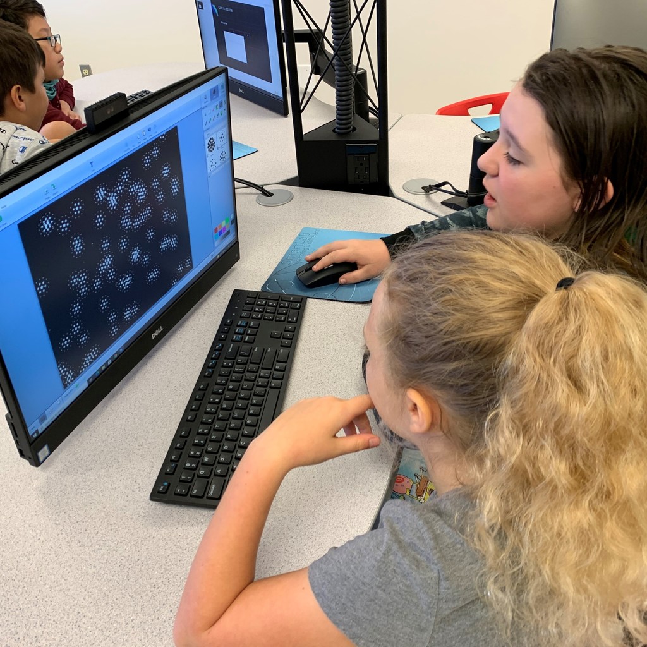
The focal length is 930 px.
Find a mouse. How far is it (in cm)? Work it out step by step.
Position in the image: (323, 273)
Edge pixels: (297, 277), (356, 268)
Size in the image = √((356 − 297)² + (277 − 268)²) = 60 px
Actual size ≈ 10.7 cm
Depth = focal length × actual size / size in the image = 930 × 10.7 / 60 = 165.8 cm
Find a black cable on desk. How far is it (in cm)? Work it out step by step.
Position in the image: (254, 186)
Edge pixels: (234, 178), (273, 194)
Size in the image = √((273 − 234)² + (194 − 178)²) = 42 px
Actual size ≈ 9.1 cm
Depth = focal length × actual size / size in the image = 930 × 9.1 / 42 = 201.5 cm
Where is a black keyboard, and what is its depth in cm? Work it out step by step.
Position in the image: (232, 397)
Edge pixels: (182, 503), (280, 296)
Size in the image = √((280 − 182)² + (503 − 296)²) = 229 px
Actual size ≈ 34.5 cm
Depth = focal length × actual size / size in the image = 930 × 34.5 / 229 = 140.1 cm
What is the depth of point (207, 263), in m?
1.60
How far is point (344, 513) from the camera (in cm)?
125.2
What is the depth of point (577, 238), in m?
1.43
